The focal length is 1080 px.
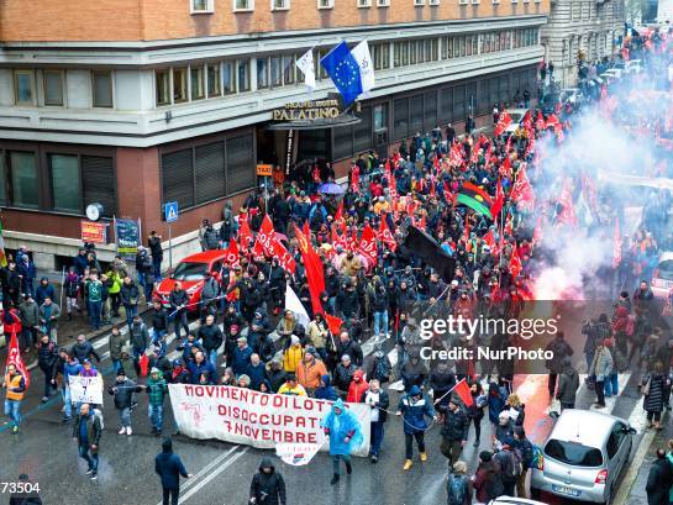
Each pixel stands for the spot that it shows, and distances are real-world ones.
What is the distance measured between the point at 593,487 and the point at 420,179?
950 inches

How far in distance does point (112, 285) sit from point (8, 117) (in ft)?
30.5

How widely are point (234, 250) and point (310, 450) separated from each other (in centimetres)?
984

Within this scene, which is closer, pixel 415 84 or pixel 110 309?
pixel 110 309

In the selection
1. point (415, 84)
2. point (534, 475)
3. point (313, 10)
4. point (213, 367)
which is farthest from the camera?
point (415, 84)

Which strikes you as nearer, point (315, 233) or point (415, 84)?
point (315, 233)

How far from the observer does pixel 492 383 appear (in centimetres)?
1873

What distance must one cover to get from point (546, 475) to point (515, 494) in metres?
0.58

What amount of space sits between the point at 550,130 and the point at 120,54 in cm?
2119

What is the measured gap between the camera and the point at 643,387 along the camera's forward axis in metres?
21.8

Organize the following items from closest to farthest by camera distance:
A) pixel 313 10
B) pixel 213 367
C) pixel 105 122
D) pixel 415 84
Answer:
pixel 213 367, pixel 105 122, pixel 313 10, pixel 415 84

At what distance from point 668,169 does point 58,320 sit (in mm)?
24763

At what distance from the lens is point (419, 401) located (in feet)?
58.0

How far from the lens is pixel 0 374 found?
923 inches

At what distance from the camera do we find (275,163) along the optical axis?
40.4 metres

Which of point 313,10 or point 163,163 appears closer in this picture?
point 163,163

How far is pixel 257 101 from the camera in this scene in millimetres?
36814

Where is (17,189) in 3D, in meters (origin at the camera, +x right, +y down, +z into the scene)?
(-9.99, -1.97, 33.82)

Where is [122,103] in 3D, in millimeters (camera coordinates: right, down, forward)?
(-6180, -4322, 31207)

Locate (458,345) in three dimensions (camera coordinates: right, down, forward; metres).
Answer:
(2.39, 1.81, 21.09)

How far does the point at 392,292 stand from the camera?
25.0 meters

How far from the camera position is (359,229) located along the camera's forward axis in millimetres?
30468

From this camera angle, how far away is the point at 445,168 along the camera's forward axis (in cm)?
3972
